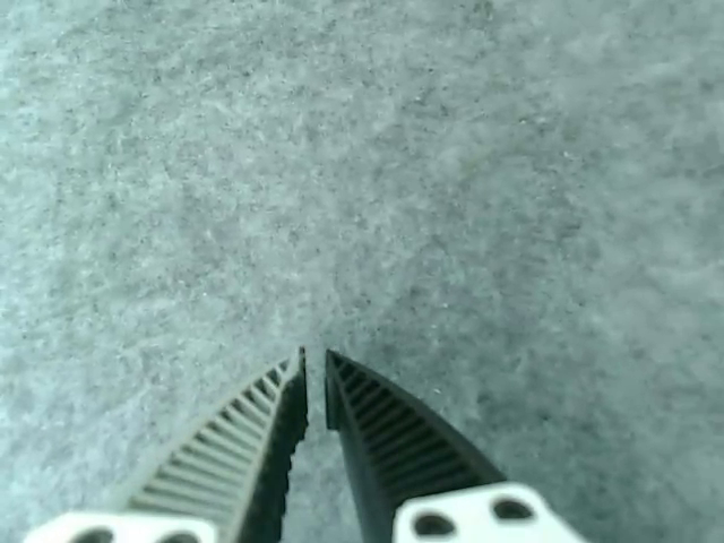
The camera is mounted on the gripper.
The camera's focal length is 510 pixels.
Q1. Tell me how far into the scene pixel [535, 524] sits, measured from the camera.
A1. 70 millimetres.

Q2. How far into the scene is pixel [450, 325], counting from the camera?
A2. 145 millimetres.

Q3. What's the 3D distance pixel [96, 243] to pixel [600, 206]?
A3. 154 millimetres.

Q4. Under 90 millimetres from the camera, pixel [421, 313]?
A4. No.

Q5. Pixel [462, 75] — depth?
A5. 169 millimetres.

